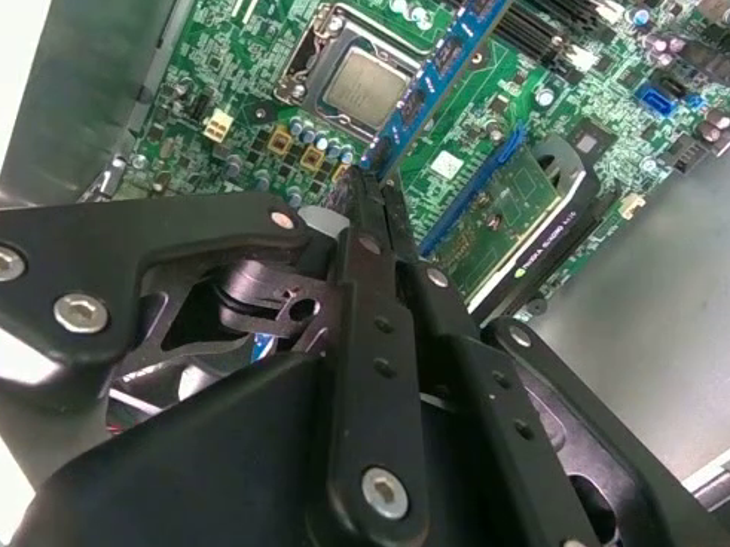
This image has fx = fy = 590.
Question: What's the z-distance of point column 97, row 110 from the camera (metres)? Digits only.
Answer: 0.222

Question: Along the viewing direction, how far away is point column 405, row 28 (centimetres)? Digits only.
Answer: 26.5

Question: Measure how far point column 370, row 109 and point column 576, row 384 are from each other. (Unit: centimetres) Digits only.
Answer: 19.3

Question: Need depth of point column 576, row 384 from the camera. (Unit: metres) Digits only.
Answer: 0.120

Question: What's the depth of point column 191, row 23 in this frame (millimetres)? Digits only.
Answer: 261

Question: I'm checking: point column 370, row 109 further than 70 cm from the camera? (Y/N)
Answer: N.

